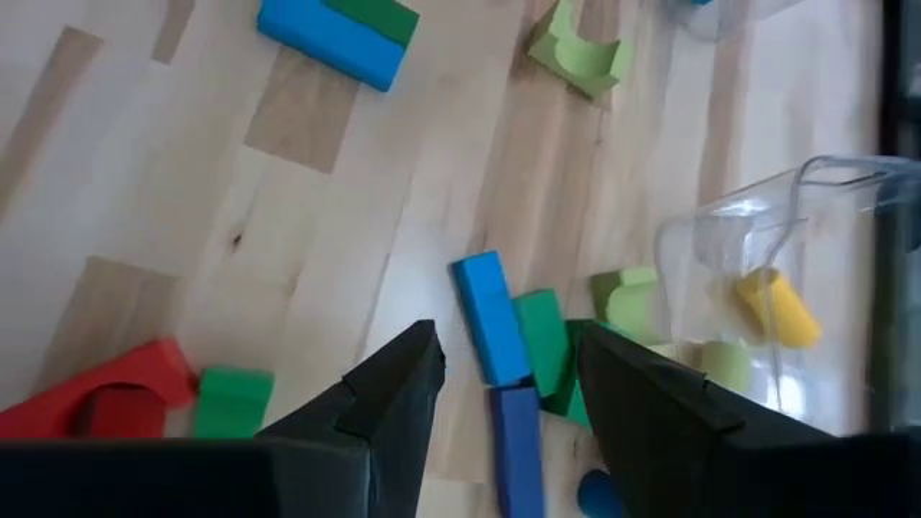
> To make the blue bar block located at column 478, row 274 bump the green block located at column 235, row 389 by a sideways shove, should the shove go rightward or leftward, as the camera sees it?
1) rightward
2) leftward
2
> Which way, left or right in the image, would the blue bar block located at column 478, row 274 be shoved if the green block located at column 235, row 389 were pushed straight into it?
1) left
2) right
2
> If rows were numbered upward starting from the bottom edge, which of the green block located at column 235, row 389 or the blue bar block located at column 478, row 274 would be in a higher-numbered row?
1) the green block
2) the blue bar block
2
